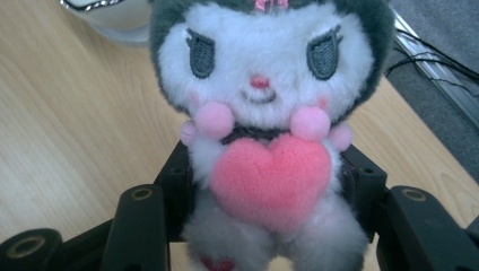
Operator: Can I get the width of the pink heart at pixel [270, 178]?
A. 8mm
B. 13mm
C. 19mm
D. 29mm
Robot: D
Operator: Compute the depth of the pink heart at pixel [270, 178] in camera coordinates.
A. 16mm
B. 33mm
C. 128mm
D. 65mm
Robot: D
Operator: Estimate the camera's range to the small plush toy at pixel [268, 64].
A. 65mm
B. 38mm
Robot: A
